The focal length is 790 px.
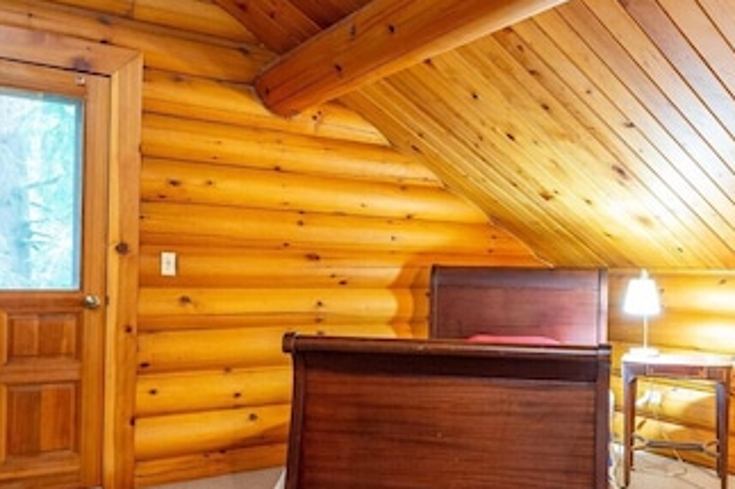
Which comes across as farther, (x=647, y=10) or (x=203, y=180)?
(x=203, y=180)

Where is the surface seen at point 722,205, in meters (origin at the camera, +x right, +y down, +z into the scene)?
(1.68, -0.18, 3.62)

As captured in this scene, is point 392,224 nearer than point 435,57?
No

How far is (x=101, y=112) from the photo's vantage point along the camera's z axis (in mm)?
3848

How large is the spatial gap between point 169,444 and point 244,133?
1.65 m

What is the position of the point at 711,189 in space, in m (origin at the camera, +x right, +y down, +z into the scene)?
(1.58, -0.25, 3.53)

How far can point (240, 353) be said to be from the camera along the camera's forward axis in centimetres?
424

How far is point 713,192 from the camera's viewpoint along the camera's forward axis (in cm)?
354

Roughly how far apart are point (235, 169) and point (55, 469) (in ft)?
5.63

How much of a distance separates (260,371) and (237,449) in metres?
0.43

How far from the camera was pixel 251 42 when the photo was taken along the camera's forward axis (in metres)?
4.32

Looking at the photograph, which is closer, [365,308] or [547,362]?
[547,362]

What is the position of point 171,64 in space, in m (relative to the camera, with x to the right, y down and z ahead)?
(-0.94, -0.86, 4.09)

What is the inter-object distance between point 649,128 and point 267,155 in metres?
2.01

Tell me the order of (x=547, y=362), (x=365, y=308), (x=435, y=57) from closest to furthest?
(x=547, y=362) < (x=435, y=57) < (x=365, y=308)

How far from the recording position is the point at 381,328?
15.5 feet

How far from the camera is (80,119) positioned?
3850 millimetres

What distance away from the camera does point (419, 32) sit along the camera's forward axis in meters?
3.10

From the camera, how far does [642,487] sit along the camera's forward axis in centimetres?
382

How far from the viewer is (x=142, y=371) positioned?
3933 mm

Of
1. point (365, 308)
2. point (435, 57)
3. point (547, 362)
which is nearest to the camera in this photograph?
point (547, 362)

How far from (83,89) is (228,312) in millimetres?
1253

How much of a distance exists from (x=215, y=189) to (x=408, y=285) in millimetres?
1304
